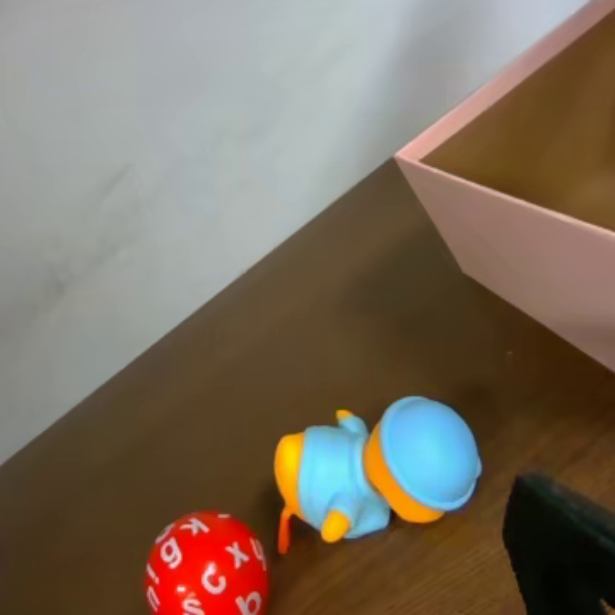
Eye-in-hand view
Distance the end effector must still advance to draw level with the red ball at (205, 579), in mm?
about 107 millimeters
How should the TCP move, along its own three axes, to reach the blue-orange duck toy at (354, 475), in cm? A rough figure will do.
5 centimeters to the right; 12 centimeters down; 14 centimeters forward
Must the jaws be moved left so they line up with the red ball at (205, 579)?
yes
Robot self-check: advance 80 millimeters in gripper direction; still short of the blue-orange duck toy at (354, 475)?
yes
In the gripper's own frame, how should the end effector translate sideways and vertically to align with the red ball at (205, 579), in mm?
19 millimeters to the left; 158 millimeters down
